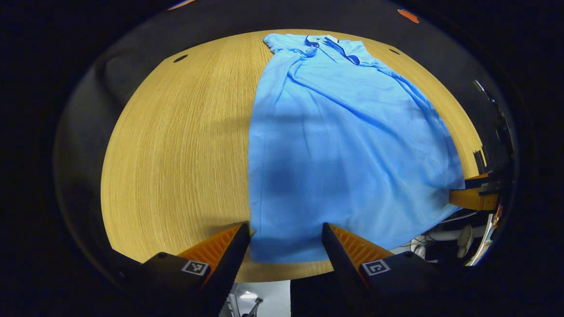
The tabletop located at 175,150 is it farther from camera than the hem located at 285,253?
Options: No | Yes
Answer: Yes
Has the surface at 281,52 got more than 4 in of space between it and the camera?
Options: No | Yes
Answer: Yes
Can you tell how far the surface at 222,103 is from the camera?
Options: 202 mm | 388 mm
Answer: 202 mm
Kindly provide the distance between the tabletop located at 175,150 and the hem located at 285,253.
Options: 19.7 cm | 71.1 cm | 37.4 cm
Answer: 19.7 cm
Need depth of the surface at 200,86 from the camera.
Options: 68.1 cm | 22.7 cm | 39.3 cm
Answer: 22.7 cm
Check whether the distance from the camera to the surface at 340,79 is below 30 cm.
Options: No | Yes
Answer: Yes
